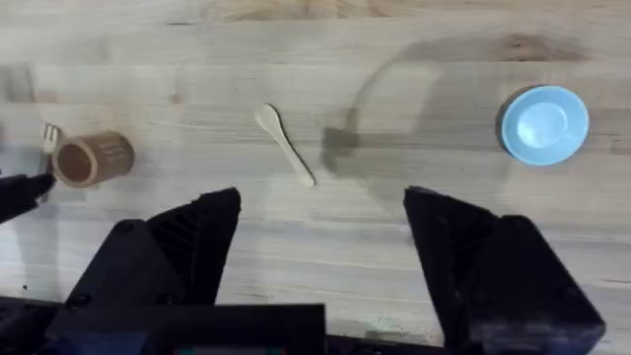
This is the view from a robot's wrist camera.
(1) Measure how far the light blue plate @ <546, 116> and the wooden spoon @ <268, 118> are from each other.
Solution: 29.2 cm
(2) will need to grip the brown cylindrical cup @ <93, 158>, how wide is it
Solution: 5.4 cm
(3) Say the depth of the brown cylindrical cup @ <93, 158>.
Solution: 40.1 cm
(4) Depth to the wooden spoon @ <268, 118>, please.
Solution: 41.3 cm
